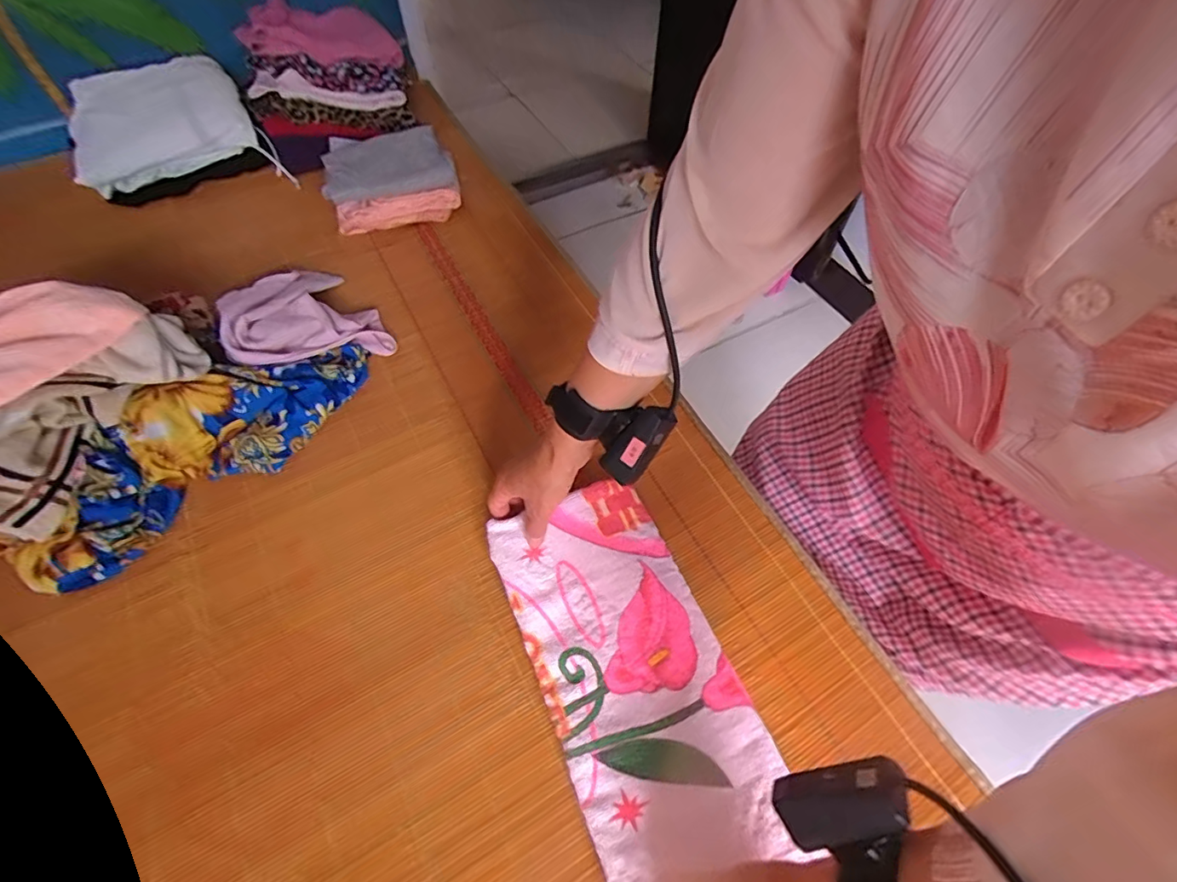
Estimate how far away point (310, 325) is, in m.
0.625
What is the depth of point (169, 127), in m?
0.753
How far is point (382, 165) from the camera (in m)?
0.791
